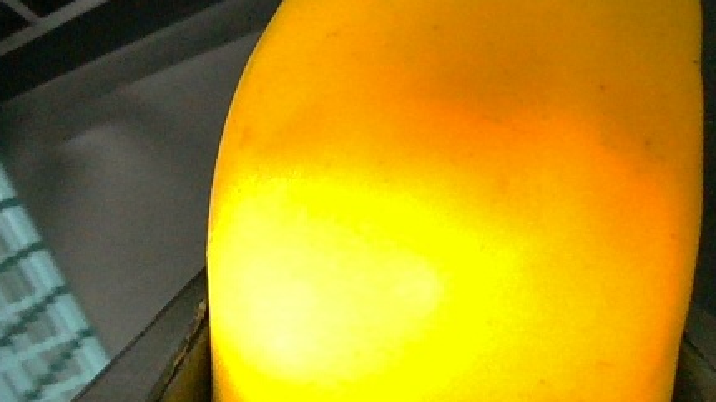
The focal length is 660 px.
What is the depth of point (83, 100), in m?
0.779
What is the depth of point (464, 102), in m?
0.068
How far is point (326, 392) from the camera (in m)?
0.068
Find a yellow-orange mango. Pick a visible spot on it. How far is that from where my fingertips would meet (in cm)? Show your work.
Where the fingertips would meet: pixel (403, 276), depth ≈ 10.0 cm
Yellow-orange mango: pixel (459, 203), depth ≈ 6.6 cm
Ahead = object depth − fingertip depth = 6.6 − 10.0 = -3.4 cm
Right of the fingertips ≈ 0.3 cm
Down from the fingertips ≈ -1.5 cm
Straight-line distance = √(ahead² + right² + down²) = √((-3.4)² + 0.3² + (-1.5)²) = 3.7 cm
